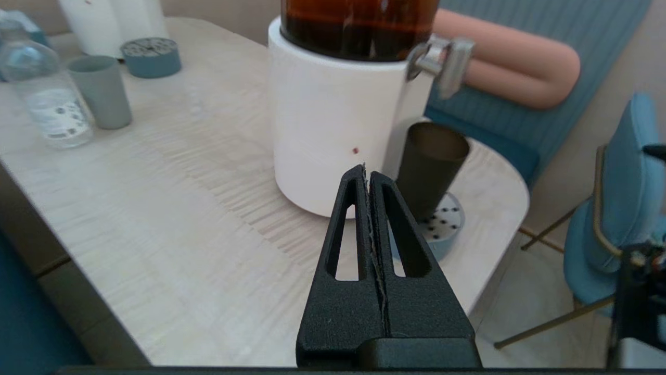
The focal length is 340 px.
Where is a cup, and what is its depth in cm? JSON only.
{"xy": [430, 166], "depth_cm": 37.7}
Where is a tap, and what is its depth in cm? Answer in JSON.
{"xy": [448, 58], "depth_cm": 33.4}
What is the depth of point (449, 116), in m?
1.414
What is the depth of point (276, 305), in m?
0.397
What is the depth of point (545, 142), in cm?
126.4
